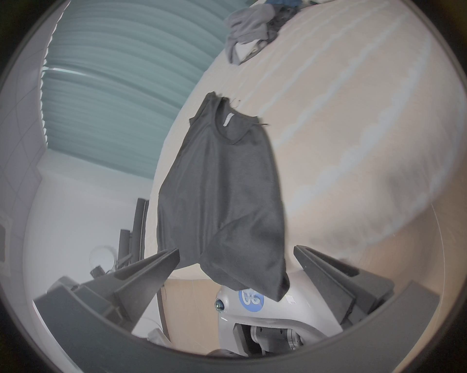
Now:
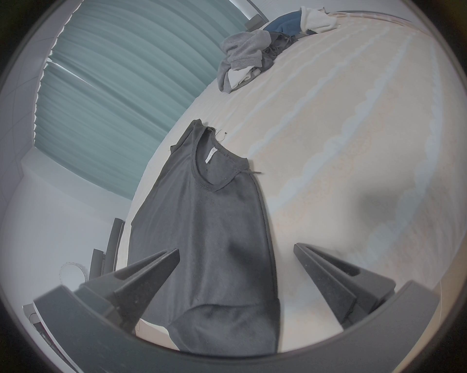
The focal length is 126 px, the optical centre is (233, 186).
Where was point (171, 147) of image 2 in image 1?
[190, 119]
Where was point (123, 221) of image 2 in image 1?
[146, 200]
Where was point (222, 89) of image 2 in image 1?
[231, 62]
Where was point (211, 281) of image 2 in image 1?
[235, 206]
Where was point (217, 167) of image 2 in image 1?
[234, 127]
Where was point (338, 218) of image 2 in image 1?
[320, 146]
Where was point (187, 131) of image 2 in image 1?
[203, 104]
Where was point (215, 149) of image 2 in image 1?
[232, 114]
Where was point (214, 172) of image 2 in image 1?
[232, 131]
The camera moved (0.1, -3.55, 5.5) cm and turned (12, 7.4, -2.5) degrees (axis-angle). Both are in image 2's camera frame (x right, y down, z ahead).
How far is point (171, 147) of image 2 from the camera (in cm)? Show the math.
In image 1: (190, 119)
Lens distortion: too large to triangulate
Estimated depth: about 39.1 cm
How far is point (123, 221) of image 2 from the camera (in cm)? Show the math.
In image 1: (146, 200)
Lens distortion: too large to triangulate
Estimated depth: about 177.4 cm
